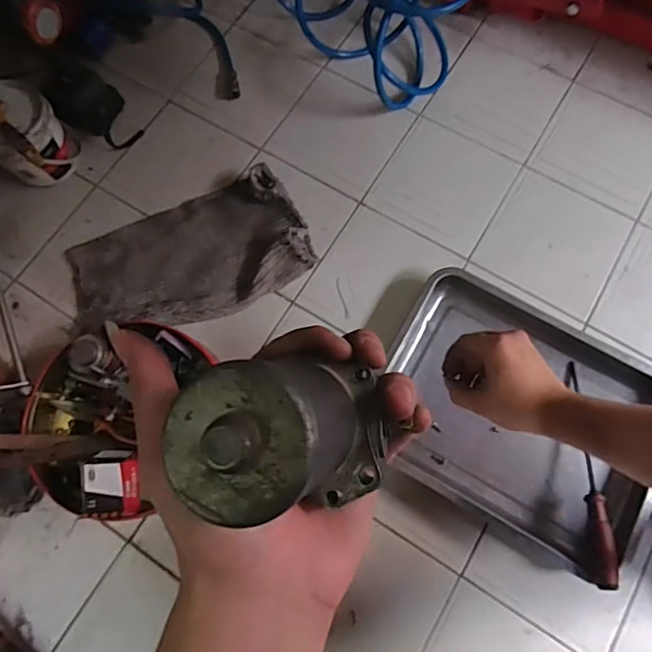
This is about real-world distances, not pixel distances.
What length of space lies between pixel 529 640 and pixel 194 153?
867mm

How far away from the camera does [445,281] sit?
78.5 cm

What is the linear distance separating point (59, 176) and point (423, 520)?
30.72 inches

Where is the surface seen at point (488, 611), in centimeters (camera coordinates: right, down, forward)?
(20.9, 36.4, 70.9)

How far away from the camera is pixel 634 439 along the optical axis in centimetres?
42.3

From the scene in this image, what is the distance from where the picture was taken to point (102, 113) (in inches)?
35.68

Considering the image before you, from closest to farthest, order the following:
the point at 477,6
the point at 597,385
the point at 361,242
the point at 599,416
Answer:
the point at 599,416 < the point at 597,385 < the point at 361,242 < the point at 477,6

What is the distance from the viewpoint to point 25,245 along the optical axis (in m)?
0.882

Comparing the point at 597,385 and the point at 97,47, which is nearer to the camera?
the point at 597,385

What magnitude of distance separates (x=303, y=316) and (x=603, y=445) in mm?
477

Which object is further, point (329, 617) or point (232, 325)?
point (232, 325)

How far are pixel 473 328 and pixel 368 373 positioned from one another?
1.972 ft

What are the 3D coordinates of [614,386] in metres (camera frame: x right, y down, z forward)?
(0.408, 0.086, 0.751)

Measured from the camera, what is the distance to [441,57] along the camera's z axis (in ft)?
2.902

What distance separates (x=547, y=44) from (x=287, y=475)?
1.010 meters

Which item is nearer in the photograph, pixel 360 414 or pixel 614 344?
pixel 360 414

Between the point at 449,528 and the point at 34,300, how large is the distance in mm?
703

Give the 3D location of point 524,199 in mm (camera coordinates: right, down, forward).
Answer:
(318, -204, 838)

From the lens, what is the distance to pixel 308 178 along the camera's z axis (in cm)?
89.0

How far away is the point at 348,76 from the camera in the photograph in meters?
0.942

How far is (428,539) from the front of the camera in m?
0.735

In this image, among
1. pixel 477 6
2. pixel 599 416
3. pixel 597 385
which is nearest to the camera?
pixel 599 416

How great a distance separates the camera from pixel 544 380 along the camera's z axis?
0.484m
